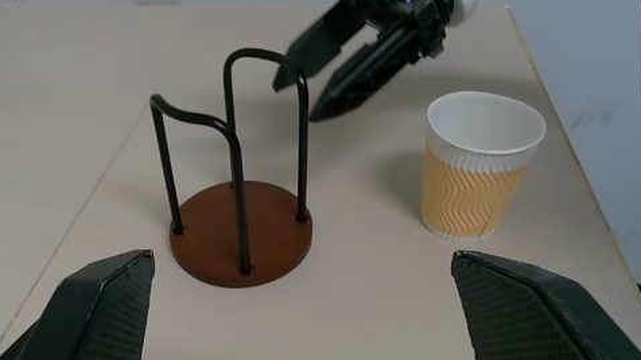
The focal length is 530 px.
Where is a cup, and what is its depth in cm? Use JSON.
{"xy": [484, 136], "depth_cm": 36.2}
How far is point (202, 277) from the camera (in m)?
0.354
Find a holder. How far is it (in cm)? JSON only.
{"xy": [214, 247], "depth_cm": 37.1}
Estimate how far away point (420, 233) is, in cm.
37.7
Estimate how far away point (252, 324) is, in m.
0.329
